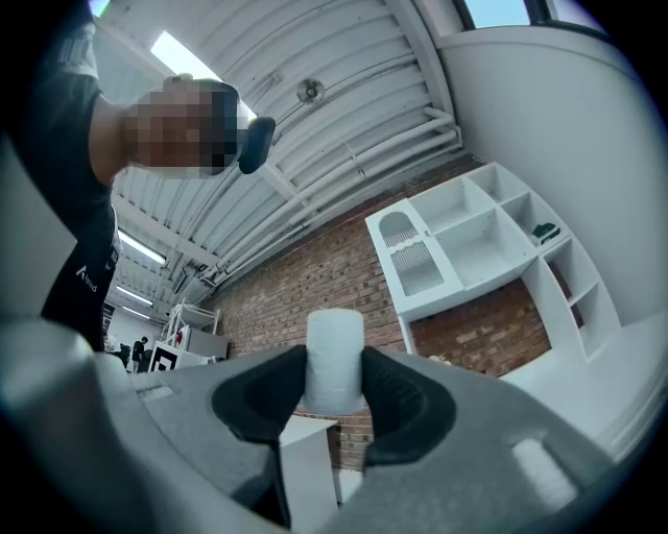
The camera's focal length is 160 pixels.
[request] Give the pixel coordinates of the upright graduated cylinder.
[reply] No upright graduated cylinder in view, so I can't say.
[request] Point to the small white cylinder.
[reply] (334, 361)
